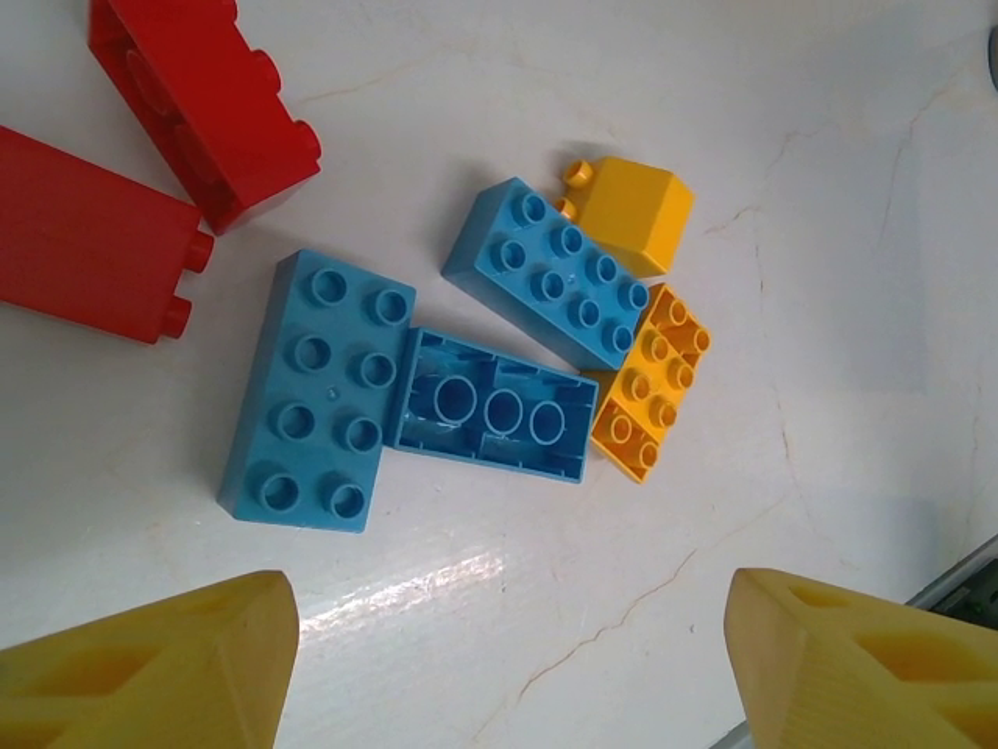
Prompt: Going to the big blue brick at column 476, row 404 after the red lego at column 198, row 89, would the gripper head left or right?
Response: right

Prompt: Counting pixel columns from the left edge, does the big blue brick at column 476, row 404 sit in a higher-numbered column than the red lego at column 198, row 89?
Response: yes

